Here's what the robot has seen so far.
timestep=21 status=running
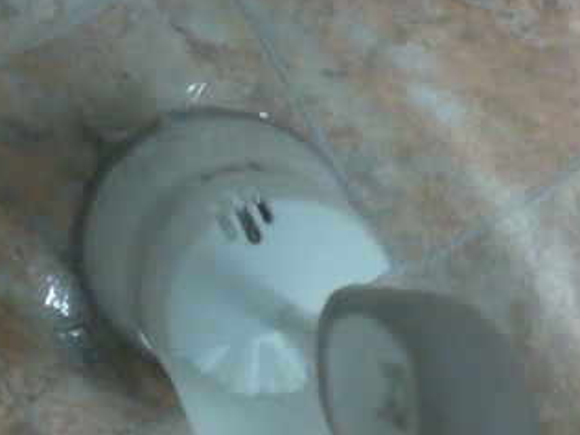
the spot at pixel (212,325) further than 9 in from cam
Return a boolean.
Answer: True
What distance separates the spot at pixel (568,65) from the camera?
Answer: 23.3 in
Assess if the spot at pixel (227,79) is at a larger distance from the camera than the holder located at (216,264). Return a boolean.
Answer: True
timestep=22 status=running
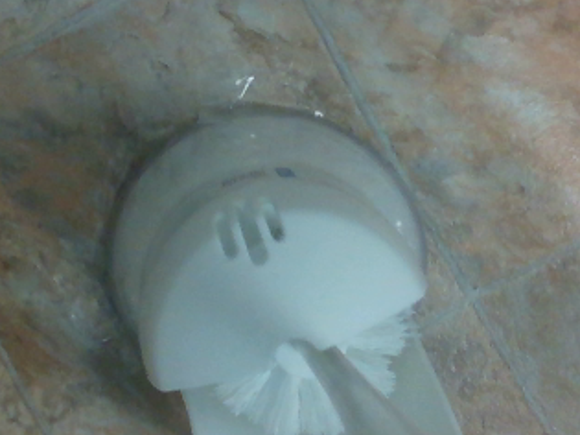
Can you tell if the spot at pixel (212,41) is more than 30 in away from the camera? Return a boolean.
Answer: False
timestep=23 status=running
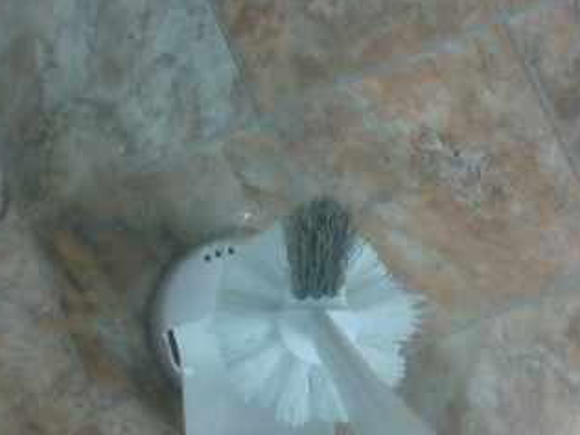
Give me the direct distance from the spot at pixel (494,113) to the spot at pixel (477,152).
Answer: 1.3 in
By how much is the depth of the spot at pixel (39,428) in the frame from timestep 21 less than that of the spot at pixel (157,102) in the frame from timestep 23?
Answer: 11.5 in
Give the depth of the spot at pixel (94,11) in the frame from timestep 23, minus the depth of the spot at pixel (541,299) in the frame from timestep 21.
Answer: 10.2 in
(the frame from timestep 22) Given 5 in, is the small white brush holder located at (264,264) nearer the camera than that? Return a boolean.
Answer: False
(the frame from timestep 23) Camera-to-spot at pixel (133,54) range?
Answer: 33.8 in
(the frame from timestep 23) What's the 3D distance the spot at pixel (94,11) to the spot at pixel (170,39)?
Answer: 2.5 in
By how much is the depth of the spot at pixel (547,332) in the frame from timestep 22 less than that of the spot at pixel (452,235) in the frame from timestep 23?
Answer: 12.6 in
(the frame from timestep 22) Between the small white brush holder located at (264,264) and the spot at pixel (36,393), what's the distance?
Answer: 8.7 in
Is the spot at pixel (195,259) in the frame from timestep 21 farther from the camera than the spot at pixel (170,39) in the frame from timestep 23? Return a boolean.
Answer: False
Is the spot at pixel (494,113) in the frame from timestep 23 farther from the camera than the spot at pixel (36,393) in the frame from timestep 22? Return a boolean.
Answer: True
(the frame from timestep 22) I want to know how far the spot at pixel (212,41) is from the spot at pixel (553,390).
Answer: 8.8 in
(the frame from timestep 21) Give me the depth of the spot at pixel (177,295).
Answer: 15.5 in
